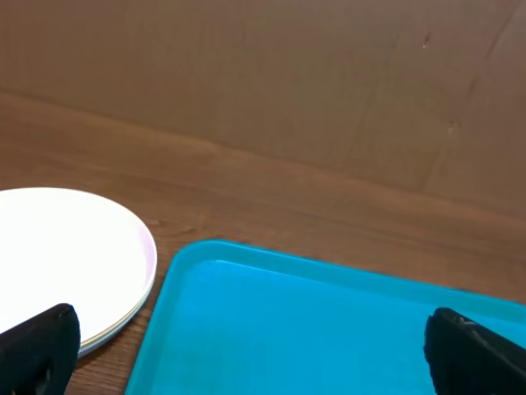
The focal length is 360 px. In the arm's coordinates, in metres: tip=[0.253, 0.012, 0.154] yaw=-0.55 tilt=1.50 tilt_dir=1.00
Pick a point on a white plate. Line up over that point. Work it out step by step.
White plate: at (22, 250)
Spot straight below the gripper: below the image
Gap right in the image: about -0.163 m
Gap up in the image: about 0.174 m
Image right, in the arm's axes = (cos(yaw), sin(yaw)) = (cos(-0.55), sin(-0.55)) = (0.853, -0.523)
Image up, in the arm's axes = (-sin(yaw), cos(yaw)) = (0.523, 0.853)
Move = gap right * image right + gap up * image up = -0.163 * (0.853, -0.523) + 0.174 * (0.523, 0.853) = (-0.048, 0.234) m
Target = tip + move = (0.253, 0.012) + (-0.048, 0.234) = (0.205, 0.246) m
Length of the move = sqrt((-0.048)^2 + 0.234^2) = 0.239 m
Lined up already (within 0.02 m)? 0.239 >= 0.02, so no
